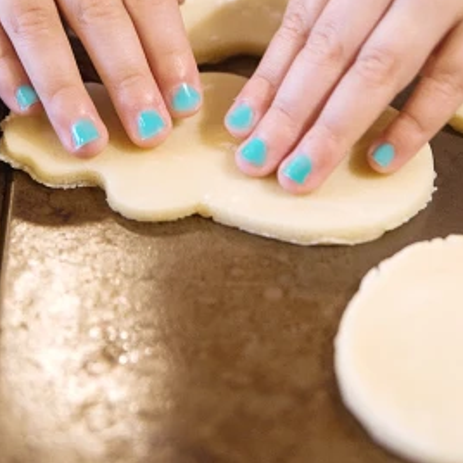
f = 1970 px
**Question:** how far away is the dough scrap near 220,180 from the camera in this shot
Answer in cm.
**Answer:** 48.8

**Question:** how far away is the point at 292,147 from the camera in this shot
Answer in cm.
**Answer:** 48.5

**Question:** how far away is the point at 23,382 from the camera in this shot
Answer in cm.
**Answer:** 44.5

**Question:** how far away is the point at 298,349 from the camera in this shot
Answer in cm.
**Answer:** 45.2

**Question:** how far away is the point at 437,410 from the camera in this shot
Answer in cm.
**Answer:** 43.2

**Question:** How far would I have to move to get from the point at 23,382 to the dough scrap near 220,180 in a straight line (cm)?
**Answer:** 7.4

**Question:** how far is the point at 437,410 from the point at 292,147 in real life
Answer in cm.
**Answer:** 8.1

